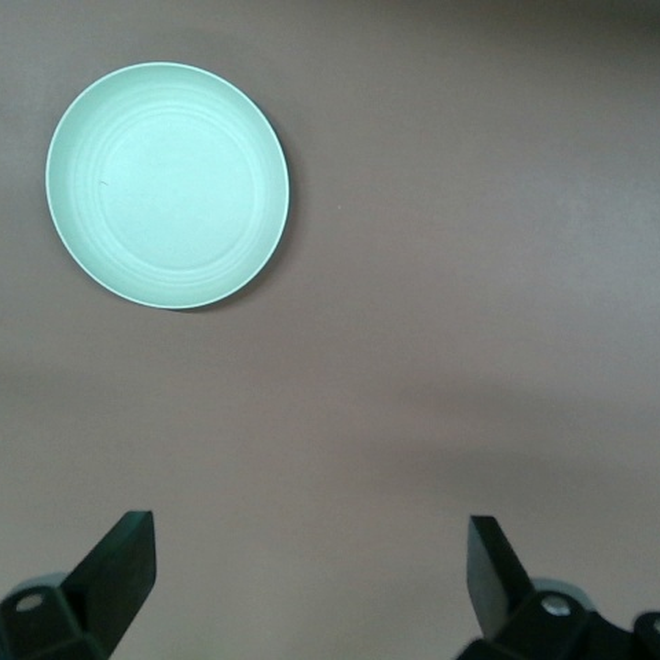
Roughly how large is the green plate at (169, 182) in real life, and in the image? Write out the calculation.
True span ≈ 22.9 cm
Edge pixels: (167, 63), (167, 307)
Apparent span = 307 − 63 = 244 px
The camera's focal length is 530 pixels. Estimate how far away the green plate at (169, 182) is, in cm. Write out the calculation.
Distance from the camera = focal length × true span / apparent span = 530 × 22.9 / 244 = 49.7 cm
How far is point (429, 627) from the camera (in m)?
0.618
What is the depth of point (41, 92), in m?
0.508
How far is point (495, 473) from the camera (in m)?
0.591
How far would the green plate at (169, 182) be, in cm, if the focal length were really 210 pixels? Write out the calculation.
Distance from the camera = focal length × true span / apparent span = 210 × 22.9 / 244 = 19.7 cm
